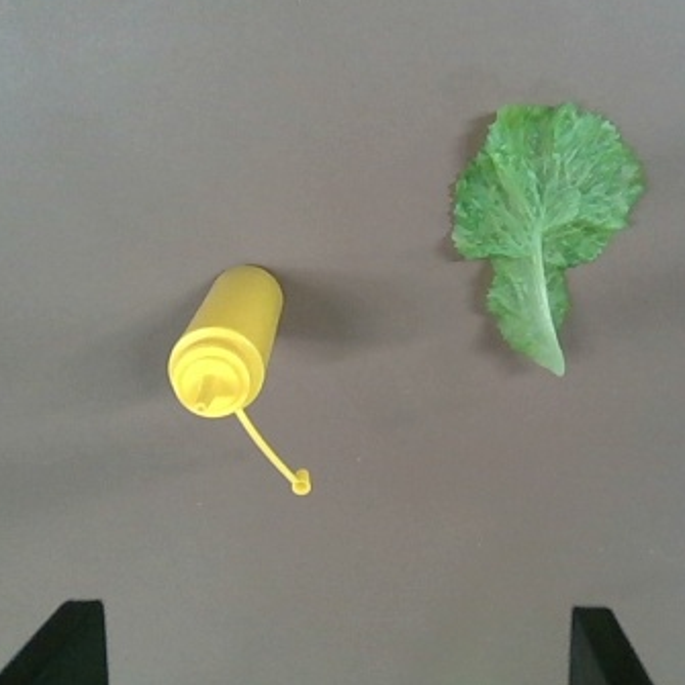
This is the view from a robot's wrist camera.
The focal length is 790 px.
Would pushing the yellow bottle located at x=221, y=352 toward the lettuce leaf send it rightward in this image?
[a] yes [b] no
[a]
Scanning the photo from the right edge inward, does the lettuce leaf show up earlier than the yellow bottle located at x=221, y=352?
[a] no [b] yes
[b]
